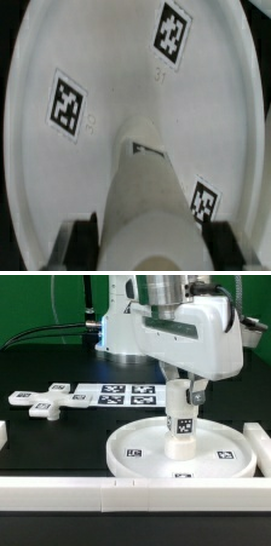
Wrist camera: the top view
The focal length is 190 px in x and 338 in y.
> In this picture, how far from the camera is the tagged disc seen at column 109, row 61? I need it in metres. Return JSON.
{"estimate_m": 0.149}
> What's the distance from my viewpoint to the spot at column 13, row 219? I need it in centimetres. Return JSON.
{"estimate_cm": 14.5}
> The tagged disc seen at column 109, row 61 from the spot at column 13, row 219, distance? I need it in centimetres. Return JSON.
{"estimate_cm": 9.9}
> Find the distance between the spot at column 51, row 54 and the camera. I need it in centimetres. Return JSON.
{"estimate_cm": 14.5}
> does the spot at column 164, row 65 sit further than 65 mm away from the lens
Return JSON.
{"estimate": true}
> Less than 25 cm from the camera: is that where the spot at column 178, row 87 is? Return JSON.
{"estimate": true}
